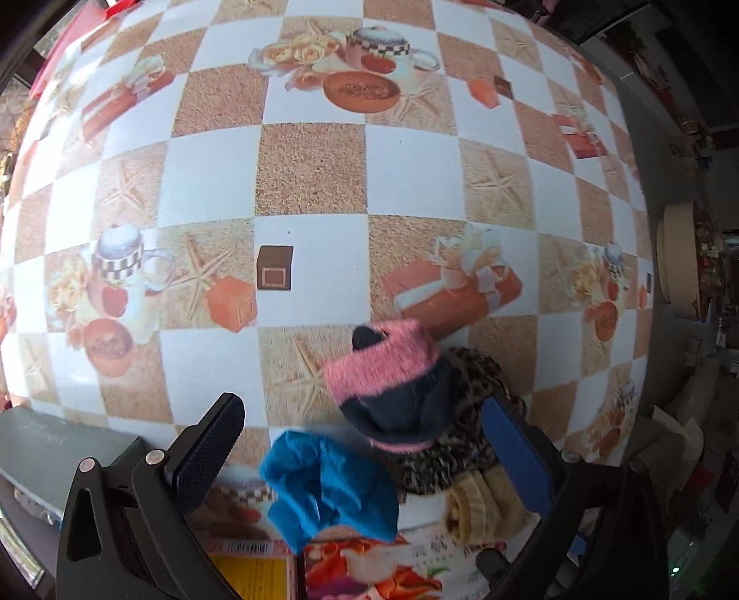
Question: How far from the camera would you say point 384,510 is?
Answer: approx. 12.8cm

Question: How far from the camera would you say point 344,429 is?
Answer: approx. 16.6cm

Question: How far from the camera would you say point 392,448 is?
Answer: approx. 12.3cm

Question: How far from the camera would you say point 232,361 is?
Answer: approx. 15.1cm

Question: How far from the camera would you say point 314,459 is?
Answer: approx. 13.2cm

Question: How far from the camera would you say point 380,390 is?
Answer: approx. 12.0cm

